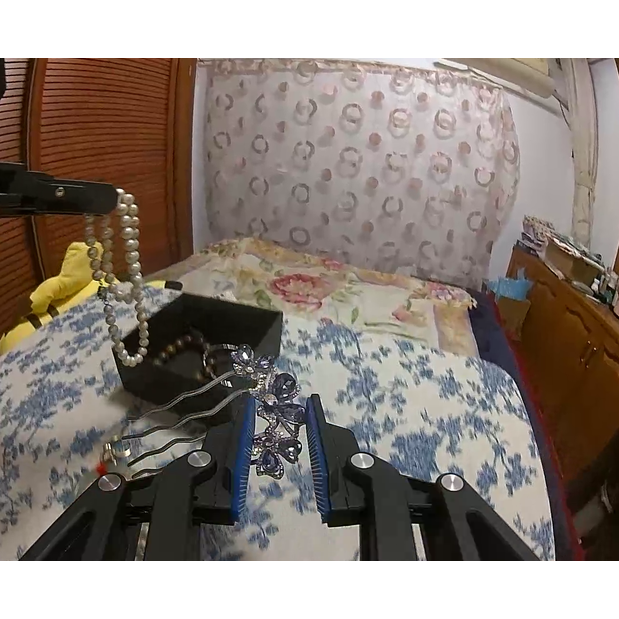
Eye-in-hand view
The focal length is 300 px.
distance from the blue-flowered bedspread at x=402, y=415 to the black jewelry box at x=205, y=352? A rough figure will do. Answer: The distance from the blue-flowered bedspread at x=402, y=415 to the black jewelry box at x=205, y=352 is 0.21 metres.
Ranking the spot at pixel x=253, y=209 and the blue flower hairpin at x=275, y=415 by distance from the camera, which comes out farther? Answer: Given the spot at pixel x=253, y=209 and the blue flower hairpin at x=275, y=415, the farther one from the lens is the spot at pixel x=253, y=209.
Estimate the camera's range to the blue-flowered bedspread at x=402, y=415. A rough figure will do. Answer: The range from the camera to the blue-flowered bedspread at x=402, y=415 is 0.27 metres.
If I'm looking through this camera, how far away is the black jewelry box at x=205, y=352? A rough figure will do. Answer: The distance between the lens and the black jewelry box at x=205, y=352 is 0.29 metres.
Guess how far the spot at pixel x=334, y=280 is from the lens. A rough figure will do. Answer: The camera sees the spot at pixel x=334, y=280 at a depth of 1.29 metres.
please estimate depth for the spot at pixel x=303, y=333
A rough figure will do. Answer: The photo places the spot at pixel x=303, y=333 at a depth of 0.38 metres.
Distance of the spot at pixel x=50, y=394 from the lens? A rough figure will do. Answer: Looking through the camera, the spot at pixel x=50, y=394 is about 0.22 metres away.
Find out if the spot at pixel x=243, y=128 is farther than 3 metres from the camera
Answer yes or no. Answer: no
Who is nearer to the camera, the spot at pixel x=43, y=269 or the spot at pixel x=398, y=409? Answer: Comparing how far the spot at pixel x=43, y=269 and the spot at pixel x=398, y=409 are from the camera, the nearer is the spot at pixel x=398, y=409.
